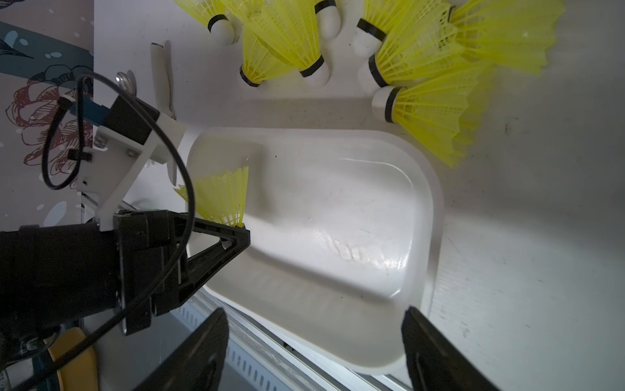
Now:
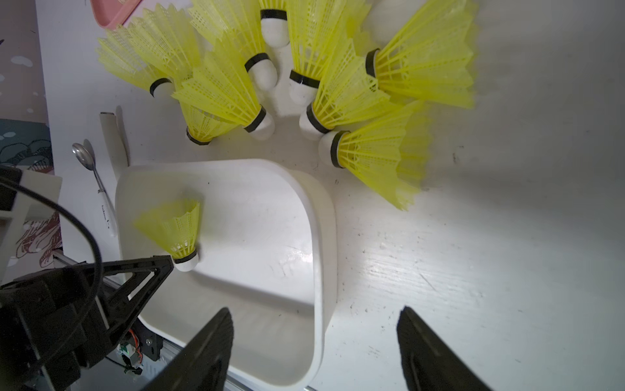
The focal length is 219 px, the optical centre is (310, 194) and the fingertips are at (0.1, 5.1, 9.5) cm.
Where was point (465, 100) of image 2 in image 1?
[537, 64]
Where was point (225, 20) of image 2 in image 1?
out of view
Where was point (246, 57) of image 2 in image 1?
[316, 0]
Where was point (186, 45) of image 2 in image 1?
out of view
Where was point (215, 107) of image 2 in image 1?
[282, 43]
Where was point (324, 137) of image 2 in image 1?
[380, 91]
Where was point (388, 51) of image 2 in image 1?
[468, 7]
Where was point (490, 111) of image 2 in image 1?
[555, 85]
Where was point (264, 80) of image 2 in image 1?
[328, 28]
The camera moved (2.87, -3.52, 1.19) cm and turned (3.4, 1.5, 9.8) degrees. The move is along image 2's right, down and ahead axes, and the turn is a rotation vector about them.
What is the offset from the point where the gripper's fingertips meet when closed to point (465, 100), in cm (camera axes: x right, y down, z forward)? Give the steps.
In image 1: (537, 64)
Lens distortion: small
With the camera's turn undone = (537, 64) rotated by (-3.4, -1.5, -9.8) degrees = (495, 50)
Shift in y = 50 - 100 = -50 px
Pixels from centre = 50 - 194 = -144 px
Depth = (focal length * move down - pixels from centre * move ahead) / shift = (219 * (-3.52) - (-144) * 1.19) / (-50) = (-770.88 - (-171.36)) / (-50) = -599.52 / (-50) = 12.0 cm
Right of the camera ~ 8.5 cm
Down from the camera ~ -4.8 cm
From the fingertips = (right, down, depth) - fingertips = (8.5, -4.8, 12.0) - (0.1, 5.1, 9.5) = (8.4, -9.9, 2.5) cm
Between the fingers? no
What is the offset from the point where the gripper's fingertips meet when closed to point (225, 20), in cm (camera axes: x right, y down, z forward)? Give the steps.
In image 1: out of view, so can't triangulate
Depth by eye ~ 18.2 cm
Right of the camera ~ -7.1 cm
Down from the camera ~ -13.5 cm
From the fingertips = (right, down, depth) - fingertips = (-7.1, -13.5, 18.2) - (0.1, 5.1, 9.5) = (-7.2, -18.6, 8.7) cm
Between the fingers? no
